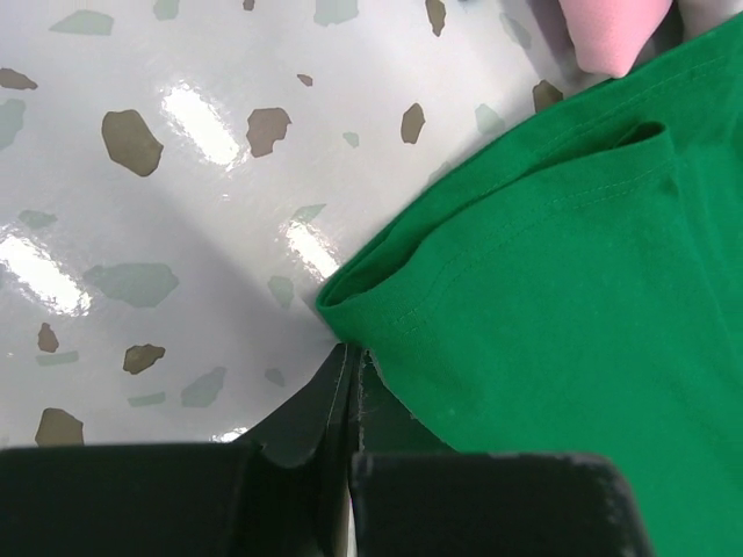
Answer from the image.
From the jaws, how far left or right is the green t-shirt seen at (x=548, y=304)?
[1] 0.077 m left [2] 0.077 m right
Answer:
[2]
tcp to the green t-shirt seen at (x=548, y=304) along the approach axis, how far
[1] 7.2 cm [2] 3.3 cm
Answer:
[2]
